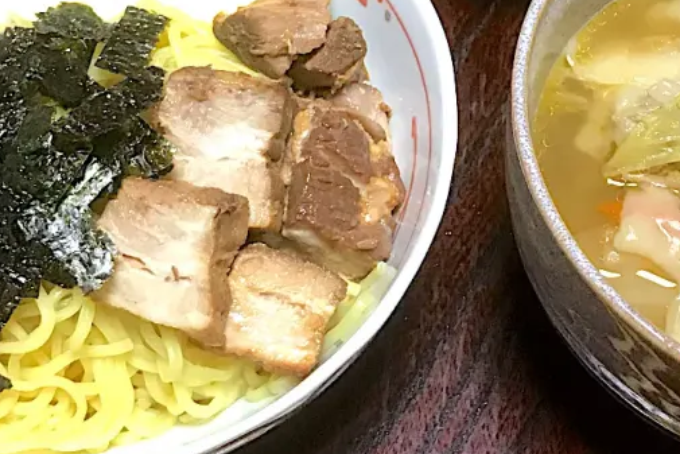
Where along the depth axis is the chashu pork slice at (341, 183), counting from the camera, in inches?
15.1

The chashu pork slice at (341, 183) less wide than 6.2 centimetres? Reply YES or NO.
YES

